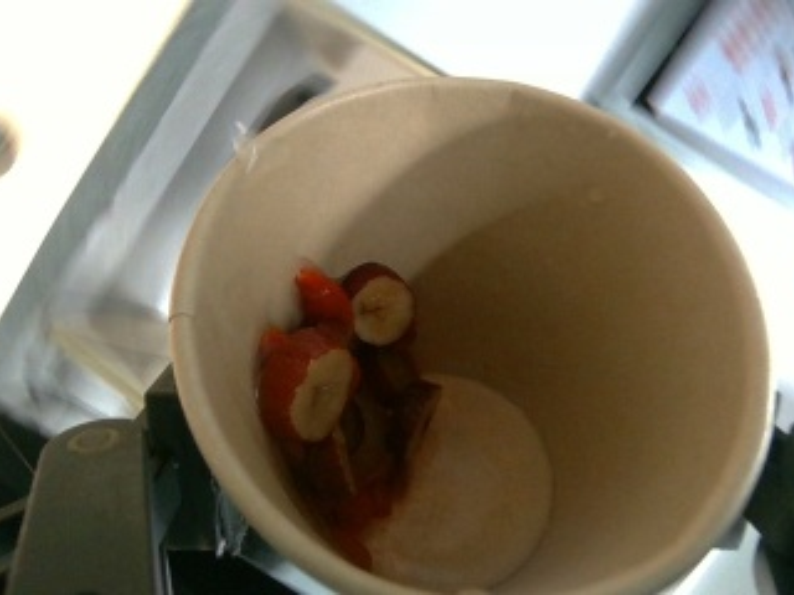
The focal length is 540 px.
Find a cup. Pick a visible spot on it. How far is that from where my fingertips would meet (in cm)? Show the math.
Where the fingertips would meet: at (430, 328), depth ~ 11.2 cm
Cup: at (557, 286), depth ~ 12.6 cm
Forward = object depth - fingertip depth = 12.6 - 11.2 = 1.4 cm
Right of the fingertips ~ 3.1 cm
Down from the fingertips ~ -0.9 cm
Straight-line distance = sqrt(forward**2 + right**2 + down**2) = sqrt(1.4**2 + 3.1**2 + (-0.9)**2) = 3.5 cm
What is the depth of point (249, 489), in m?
0.060
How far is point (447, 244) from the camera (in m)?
0.136
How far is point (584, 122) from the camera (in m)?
0.093
